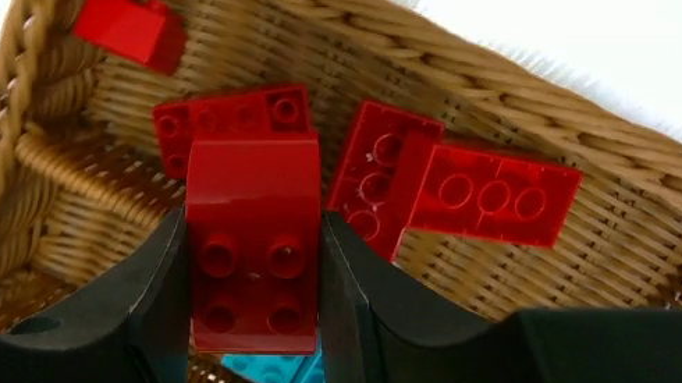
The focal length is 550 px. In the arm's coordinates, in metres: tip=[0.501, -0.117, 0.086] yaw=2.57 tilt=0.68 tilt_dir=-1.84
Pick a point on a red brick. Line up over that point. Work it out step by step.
Red brick: at (255, 245)
Going straight down, the gripper lands at: (254, 220)
Gap right in the picture ≈ 0.004 m
Gap up in the picture ≈ 0.000 m
Picture right, in the arm's axes = (cos(yaw), sin(yaw)) = (cos(2.57), sin(2.57)) = (-0.841, 0.541)
Picture up, in the arm's axes = (-sin(yaw), cos(yaw)) = (-0.541, -0.841)
Move = gap right × picture right + gap up × picture up = 0.004 × (-0.841, 0.541) + 0.000 × (-0.541, -0.841) = (-0.003, 0.002) m
Goal = tip + move = (0.501, -0.117) + (-0.003, 0.002) = (0.498, -0.115) m
Distance to move = √((-0.003)² + 0.002²) = 0.004 m
Lined up before the move (within 0.02 m)? 0.004 < 0.02, so yes
